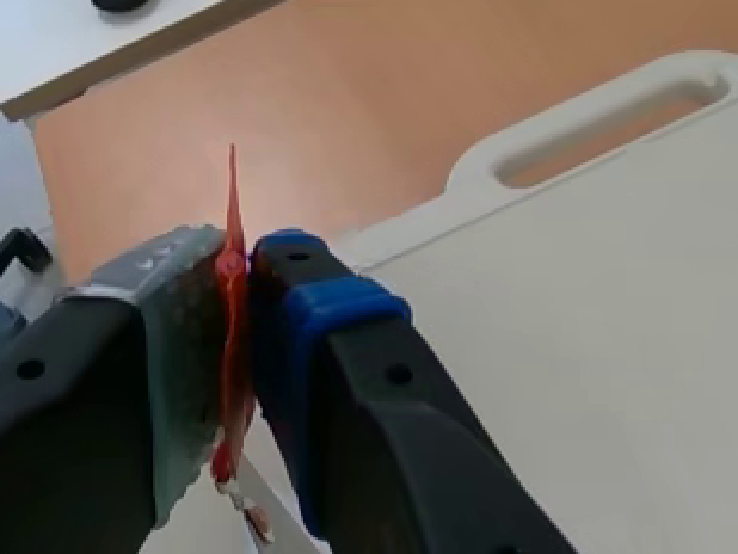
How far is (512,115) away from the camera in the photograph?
69.6 centimetres

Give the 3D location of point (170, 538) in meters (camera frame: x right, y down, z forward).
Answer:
(-0.069, 0.091, 0.327)

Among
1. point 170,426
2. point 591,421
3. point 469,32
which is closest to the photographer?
point 170,426

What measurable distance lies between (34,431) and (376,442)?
0.030 m

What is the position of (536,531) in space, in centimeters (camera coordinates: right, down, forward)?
(1.2, 1.8, 6.9)

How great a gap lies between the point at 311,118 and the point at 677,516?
0.506m

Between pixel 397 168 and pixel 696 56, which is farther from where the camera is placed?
pixel 397 168

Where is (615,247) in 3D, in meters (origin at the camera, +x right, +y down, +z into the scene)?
(0.091, -0.011, 0.353)

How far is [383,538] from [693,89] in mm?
362

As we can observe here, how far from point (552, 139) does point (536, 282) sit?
7.9 cm

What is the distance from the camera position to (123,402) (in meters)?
0.097

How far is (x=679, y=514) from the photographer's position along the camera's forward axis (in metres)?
0.296

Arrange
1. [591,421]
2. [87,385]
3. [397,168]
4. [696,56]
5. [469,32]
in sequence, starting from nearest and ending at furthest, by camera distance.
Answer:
[87,385] < [591,421] < [696,56] < [397,168] < [469,32]

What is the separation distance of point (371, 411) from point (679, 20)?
2.298 ft

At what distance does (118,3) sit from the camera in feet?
2.777

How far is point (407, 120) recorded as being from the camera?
71.6cm

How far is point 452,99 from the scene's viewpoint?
2.358ft

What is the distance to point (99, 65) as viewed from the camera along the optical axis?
0.831 m

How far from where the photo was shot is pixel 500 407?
0.329m

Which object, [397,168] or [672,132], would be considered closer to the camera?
[672,132]

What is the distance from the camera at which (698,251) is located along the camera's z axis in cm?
34.4

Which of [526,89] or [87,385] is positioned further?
[526,89]
